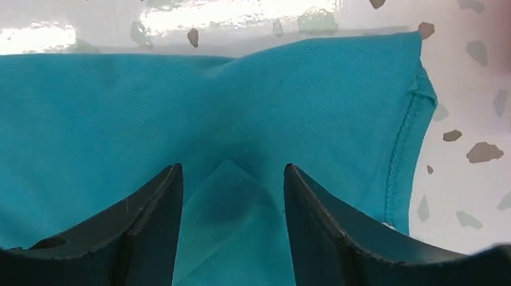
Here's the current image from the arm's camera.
- In this image, is the teal cloth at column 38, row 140 less than 200 millimeters from the tips of the fingers?
- yep
